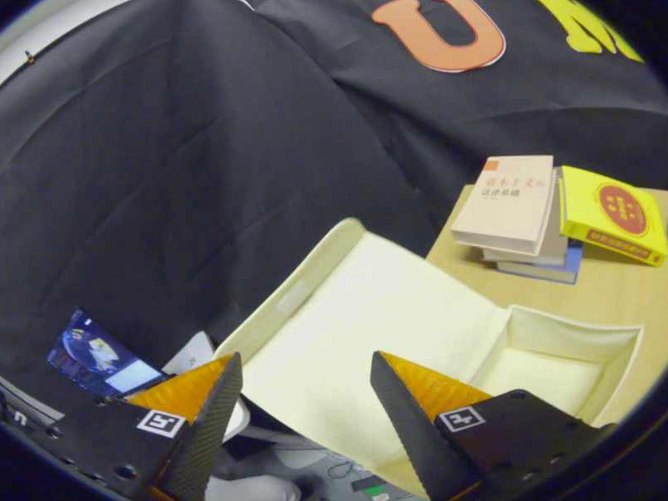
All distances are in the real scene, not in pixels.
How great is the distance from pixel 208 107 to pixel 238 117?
0.103 meters

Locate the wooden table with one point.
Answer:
[614, 291]

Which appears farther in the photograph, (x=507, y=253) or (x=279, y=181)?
(x=279, y=181)

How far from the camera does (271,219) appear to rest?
76.1 cm

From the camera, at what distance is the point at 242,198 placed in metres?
0.720

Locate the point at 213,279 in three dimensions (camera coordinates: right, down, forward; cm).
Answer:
(-36.2, 10.6, 75.6)

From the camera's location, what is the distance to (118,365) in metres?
0.464

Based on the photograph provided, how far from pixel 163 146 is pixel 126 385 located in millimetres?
793

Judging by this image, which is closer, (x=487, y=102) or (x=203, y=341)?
(x=487, y=102)

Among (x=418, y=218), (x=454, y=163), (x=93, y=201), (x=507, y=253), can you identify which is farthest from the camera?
(x=418, y=218)

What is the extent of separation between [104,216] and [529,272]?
1.027 m

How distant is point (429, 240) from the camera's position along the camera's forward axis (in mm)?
999

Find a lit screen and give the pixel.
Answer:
(98,362)

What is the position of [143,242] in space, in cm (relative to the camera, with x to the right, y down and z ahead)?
(-53.9, -2.0, 62.3)

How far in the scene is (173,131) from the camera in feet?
1.866

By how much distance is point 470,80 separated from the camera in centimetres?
49.9

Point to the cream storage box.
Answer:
[614, 341]

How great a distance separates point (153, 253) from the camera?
64.7 cm

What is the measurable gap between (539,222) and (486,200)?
13.8cm

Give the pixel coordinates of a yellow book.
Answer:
(614, 214)

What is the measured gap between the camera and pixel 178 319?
2.421ft
